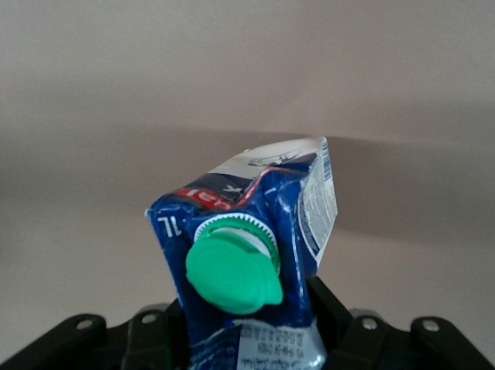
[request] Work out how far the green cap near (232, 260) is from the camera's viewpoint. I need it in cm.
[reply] 11.6
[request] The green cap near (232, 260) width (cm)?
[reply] 3.2
